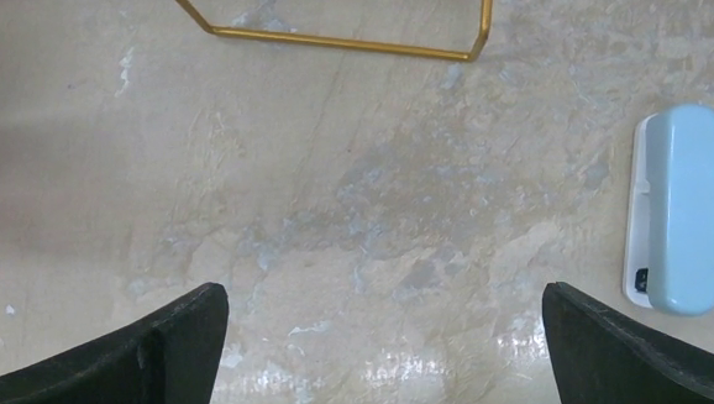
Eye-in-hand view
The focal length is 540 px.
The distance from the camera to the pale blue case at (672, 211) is 25 centimeters.
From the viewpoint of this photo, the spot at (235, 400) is 32 centimeters away.
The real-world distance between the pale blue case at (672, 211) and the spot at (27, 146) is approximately 36 centimeters.
